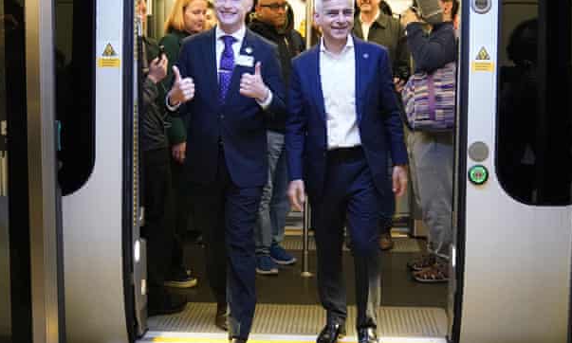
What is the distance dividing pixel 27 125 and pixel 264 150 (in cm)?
118

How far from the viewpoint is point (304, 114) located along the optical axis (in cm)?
426

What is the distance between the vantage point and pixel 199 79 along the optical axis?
4264 millimetres

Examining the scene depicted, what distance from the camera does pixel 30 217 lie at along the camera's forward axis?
3629 millimetres

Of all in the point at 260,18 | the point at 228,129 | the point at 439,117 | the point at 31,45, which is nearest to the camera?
the point at 31,45

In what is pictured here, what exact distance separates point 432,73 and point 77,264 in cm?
216

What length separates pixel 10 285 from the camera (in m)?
3.68

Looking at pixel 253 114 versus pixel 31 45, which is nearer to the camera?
pixel 31 45

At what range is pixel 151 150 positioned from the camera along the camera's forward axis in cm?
499

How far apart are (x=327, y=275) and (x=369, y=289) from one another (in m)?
0.21

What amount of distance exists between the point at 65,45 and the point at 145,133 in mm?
910

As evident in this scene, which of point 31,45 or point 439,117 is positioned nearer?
point 31,45

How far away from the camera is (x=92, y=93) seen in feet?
13.6

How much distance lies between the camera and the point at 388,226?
6.84 meters

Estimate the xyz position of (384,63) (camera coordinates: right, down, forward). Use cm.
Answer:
(47, -52, 423)

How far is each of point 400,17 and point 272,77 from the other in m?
3.00

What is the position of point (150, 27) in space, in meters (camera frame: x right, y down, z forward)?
(-1.10, -1.17, 7.11)

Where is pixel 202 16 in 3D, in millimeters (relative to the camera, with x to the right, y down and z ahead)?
(-515, -957, 5423)

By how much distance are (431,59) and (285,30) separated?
5.17ft

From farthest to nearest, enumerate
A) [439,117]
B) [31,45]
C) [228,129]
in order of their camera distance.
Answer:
1. [439,117]
2. [228,129]
3. [31,45]

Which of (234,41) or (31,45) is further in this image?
(234,41)

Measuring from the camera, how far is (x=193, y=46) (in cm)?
430

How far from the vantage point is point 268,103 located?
4154mm
